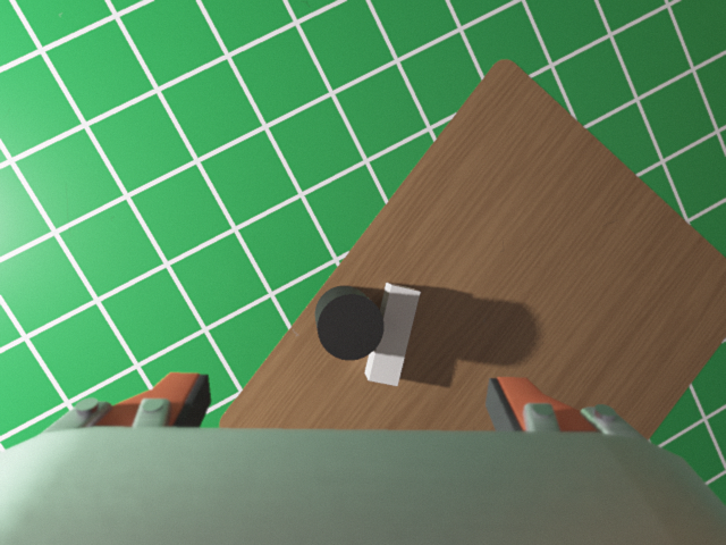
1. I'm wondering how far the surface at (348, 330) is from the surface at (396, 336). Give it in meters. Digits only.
0.046
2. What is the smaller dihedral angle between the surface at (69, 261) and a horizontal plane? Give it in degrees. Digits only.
0
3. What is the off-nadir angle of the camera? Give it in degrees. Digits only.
9
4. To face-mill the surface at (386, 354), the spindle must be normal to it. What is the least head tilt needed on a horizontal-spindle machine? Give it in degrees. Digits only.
90
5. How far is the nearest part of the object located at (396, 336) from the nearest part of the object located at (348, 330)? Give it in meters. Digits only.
0.004
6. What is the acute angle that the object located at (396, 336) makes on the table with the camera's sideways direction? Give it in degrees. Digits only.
77
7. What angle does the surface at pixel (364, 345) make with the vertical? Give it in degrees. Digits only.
90
